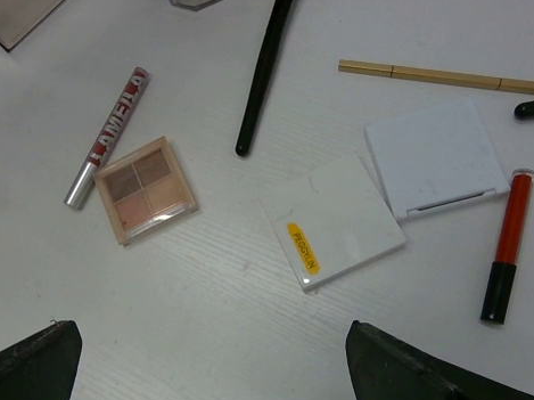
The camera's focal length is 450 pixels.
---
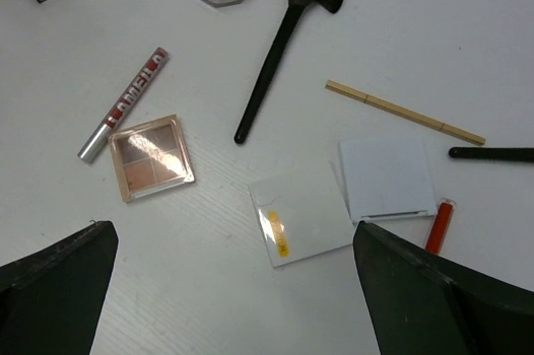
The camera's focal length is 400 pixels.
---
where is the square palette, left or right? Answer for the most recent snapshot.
left
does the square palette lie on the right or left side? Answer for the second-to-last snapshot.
left
